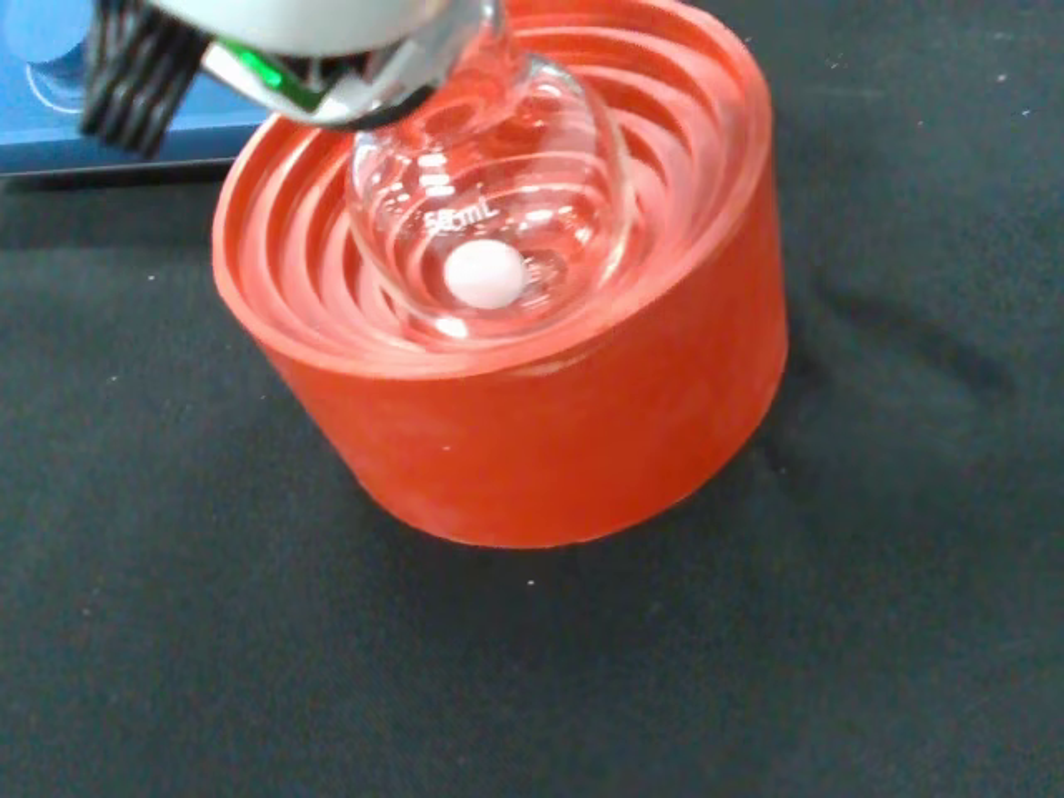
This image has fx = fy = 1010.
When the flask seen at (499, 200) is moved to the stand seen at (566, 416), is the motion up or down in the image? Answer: down
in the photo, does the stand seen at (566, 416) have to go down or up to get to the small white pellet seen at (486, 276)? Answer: up
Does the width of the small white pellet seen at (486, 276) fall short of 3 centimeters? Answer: yes
